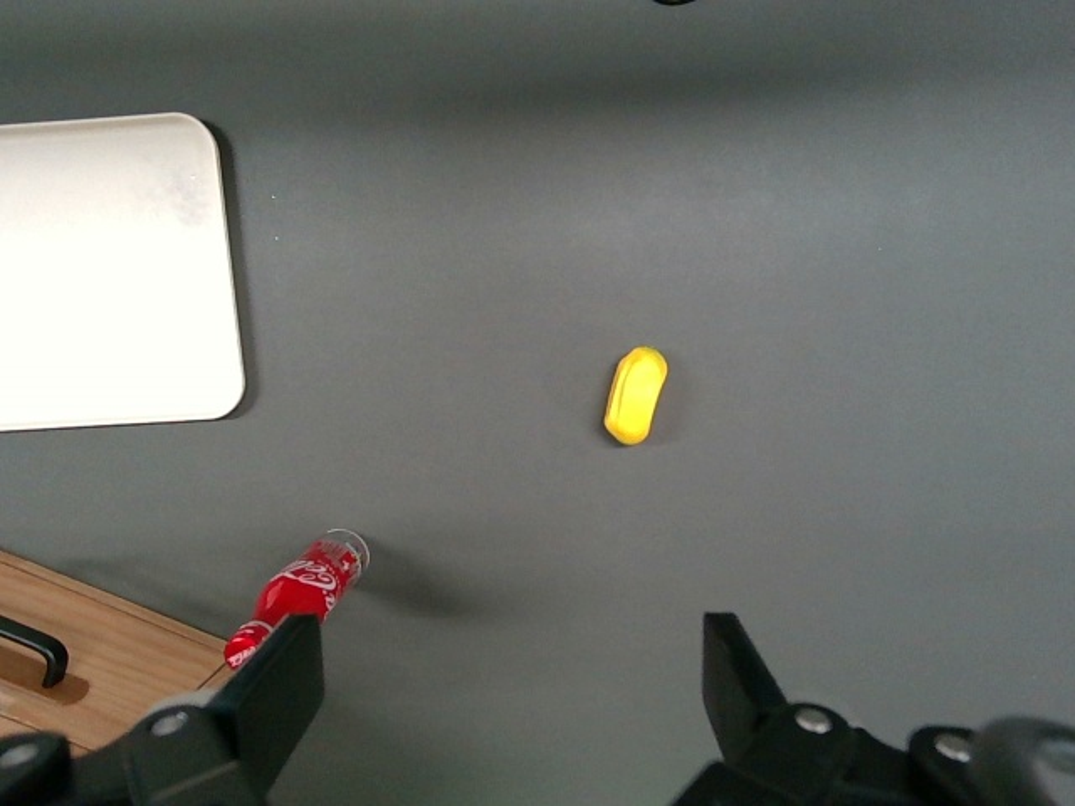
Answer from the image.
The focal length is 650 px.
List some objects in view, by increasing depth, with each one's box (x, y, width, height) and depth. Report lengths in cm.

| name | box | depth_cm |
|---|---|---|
| yellow plastic object | [605, 346, 62, 99] | 53.4 |
| red soda bottle | [225, 529, 145, 139] | 54.3 |
| wooden box | [0, 552, 228, 202] | 54.5 |
| white tray | [0, 114, 244, 318] | 57.1 |

